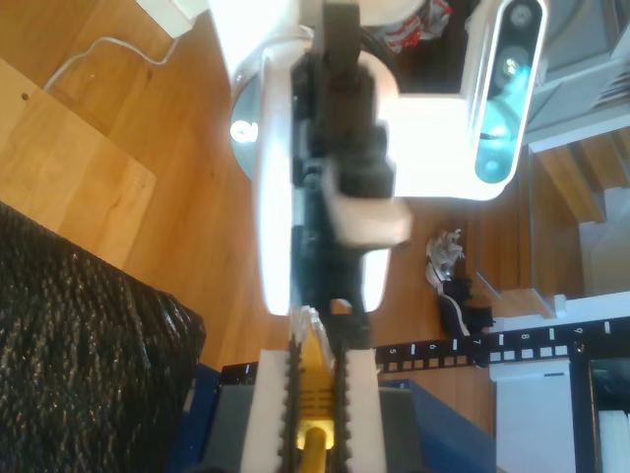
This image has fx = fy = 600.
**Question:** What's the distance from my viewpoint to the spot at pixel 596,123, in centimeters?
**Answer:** 370.3 cm.

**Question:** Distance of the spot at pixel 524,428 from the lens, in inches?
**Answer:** 119.7 in.

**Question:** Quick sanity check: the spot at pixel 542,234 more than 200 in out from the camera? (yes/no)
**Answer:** No.

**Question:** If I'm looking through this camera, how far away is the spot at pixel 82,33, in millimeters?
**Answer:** 1725 mm.

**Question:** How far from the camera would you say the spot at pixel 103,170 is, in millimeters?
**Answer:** 716 mm.

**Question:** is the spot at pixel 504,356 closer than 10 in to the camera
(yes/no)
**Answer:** No.

